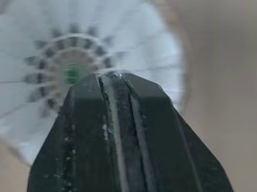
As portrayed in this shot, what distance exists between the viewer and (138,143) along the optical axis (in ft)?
0.22

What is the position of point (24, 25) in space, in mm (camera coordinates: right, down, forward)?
(-39, -27, 136)

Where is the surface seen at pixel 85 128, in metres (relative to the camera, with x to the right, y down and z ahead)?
(-0.008, 0.006, 0.067)

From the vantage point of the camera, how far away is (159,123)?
0.07 m

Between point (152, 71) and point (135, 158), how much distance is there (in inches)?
3.14

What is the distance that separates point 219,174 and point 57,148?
0.03 meters

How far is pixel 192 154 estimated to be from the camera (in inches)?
2.64

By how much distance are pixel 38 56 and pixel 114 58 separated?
0.03m

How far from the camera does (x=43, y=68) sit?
14.2cm

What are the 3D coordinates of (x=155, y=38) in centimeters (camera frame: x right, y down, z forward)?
(0.9, -2.1, 13.6)

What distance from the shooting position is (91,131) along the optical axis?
0.07 m

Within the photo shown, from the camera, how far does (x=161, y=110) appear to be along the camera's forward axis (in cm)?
7.3

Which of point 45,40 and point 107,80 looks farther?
point 45,40

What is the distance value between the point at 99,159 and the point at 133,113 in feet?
0.04

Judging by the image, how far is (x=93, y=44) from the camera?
14.7 centimetres

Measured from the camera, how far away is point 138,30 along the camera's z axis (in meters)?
0.14

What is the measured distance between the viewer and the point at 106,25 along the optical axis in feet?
0.47
